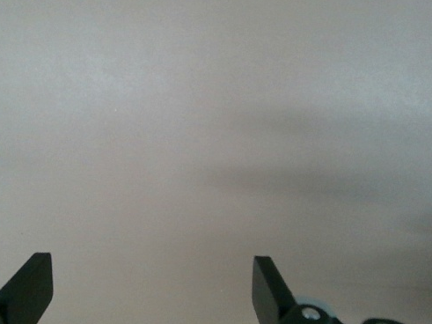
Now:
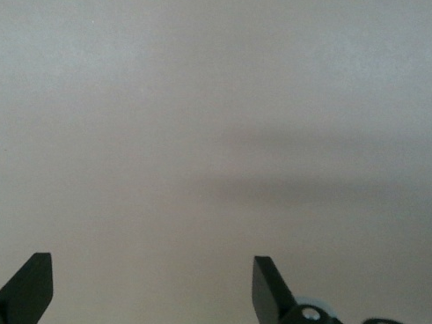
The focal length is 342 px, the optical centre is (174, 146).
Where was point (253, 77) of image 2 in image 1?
[283, 174]
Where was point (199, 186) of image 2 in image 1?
[220, 283]
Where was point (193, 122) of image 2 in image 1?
[216, 218]
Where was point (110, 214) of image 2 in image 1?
[126, 306]
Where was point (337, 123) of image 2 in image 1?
[373, 225]
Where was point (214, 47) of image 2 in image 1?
[242, 141]
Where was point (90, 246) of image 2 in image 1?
out of view
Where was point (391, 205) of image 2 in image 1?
out of view
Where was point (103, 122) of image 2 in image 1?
[122, 213]
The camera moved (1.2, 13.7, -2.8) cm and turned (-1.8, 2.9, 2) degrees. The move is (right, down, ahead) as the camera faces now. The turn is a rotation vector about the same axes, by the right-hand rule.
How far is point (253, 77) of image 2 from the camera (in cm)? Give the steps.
Same point in image 1: (283, 174)
Lens distortion: small
Without the rotation = (283, 174) rotated by (1.8, -2.9, -2) degrees = (265, 159)
Shift in y = 159 − 77 = 82 px
Pixels from centre = 159 − 146 = 13 px
Depth = (focal length × move down − pixels from centre × move ahead) / shift = (342 × 13.7 − 13 × (-2.8)) / 82 = (4685.4 − (-36.4)) / 82 = 4721.8 / 82 = 57.6 cm
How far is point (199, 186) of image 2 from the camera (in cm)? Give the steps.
Same point in image 1: (220, 283)
Lens distortion: small
Without the rotation = (220, 283) rotated by (1.8, -2.9, -2) degrees = (207, 269)
Shift in y = 269 − 186 = 83 px
Pixels from centre = 269 − 146 = 123 px
Depth = (focal length × move down − pixels from centre × move ahead) / shift = (342 × 13.7 − 123 × (-2.8)) / 83 = (4685.4 − (-344.4)) / 83 = 5029.8 / 83 = 60.6 cm
